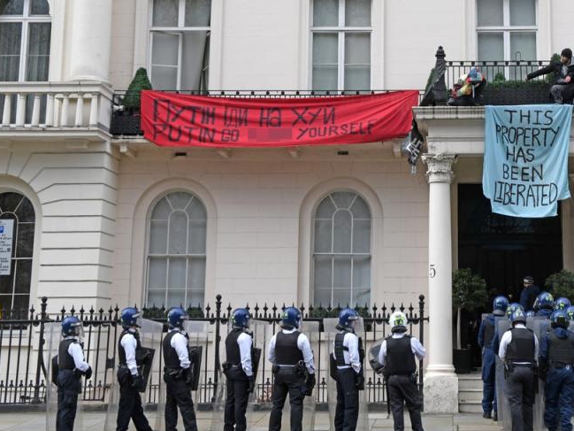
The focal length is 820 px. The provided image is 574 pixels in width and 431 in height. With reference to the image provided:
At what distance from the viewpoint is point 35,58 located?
19200mm

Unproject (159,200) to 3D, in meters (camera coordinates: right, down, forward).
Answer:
(-2.89, -0.34, 18.85)

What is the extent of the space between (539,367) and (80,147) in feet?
35.4

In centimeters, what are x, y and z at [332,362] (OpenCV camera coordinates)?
(66, 216, 1205)

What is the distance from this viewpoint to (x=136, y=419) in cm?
1254

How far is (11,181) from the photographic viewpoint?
18.5 meters

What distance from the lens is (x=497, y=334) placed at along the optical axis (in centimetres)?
1304

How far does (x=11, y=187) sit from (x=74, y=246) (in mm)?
2183

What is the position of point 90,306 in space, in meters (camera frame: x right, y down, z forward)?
(-4.08, 1.90, 17.35)

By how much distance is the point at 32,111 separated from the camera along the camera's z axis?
58.7ft

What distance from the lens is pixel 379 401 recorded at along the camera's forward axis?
15.5 metres

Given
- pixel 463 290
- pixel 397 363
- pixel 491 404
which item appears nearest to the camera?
pixel 397 363

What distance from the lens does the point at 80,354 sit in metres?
12.1

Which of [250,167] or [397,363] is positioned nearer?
[397,363]

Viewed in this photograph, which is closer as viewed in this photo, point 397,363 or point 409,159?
point 397,363

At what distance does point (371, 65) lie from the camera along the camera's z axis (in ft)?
60.6

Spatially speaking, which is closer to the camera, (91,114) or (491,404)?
(491,404)

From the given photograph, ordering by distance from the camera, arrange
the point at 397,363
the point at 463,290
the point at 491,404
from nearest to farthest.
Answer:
the point at 397,363 → the point at 491,404 → the point at 463,290

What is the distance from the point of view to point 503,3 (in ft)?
60.8

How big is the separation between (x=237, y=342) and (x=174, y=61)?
30.1ft

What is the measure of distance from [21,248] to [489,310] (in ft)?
34.7

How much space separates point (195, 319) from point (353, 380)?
536cm

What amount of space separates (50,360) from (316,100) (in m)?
7.75
